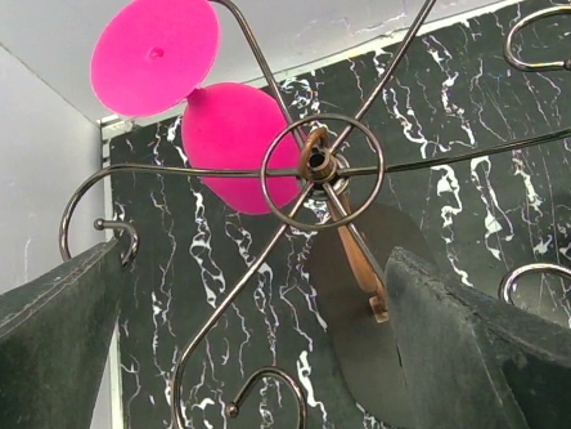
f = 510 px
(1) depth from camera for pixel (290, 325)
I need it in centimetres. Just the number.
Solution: 52.8
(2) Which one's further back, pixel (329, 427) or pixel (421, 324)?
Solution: pixel (329, 427)
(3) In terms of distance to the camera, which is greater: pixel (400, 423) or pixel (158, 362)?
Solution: pixel (158, 362)
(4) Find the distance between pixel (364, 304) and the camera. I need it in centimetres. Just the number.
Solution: 50.0
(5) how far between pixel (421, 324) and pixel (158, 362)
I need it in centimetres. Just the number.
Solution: 48.3
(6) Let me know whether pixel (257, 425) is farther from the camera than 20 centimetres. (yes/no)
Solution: Yes.
